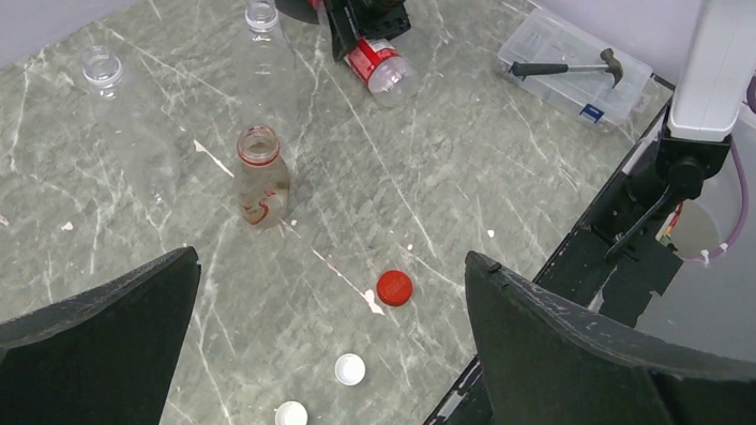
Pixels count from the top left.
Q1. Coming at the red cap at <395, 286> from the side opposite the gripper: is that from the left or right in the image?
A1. Right.

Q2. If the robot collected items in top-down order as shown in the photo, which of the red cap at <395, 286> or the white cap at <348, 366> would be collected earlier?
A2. The red cap.

